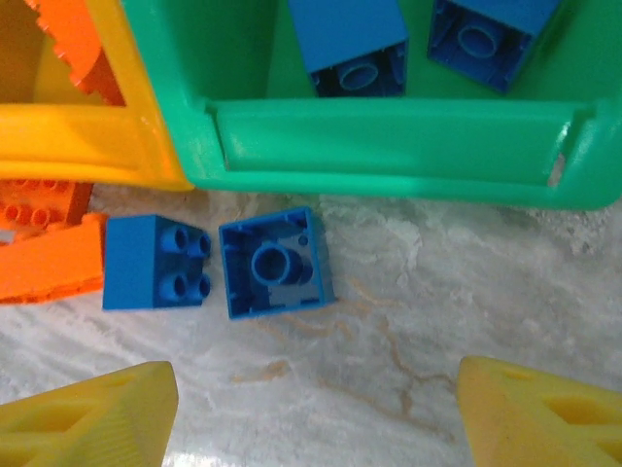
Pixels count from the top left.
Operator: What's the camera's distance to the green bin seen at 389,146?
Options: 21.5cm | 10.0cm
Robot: 10.0cm
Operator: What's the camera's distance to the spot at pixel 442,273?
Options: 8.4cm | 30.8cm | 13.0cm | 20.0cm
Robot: 13.0cm
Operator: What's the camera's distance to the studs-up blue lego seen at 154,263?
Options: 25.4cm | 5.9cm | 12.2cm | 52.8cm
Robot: 12.2cm
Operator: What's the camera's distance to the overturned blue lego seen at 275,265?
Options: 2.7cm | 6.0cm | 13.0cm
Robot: 13.0cm
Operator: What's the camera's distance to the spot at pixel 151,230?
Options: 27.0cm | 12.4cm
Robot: 12.4cm
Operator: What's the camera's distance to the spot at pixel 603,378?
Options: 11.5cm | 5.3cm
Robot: 11.5cm
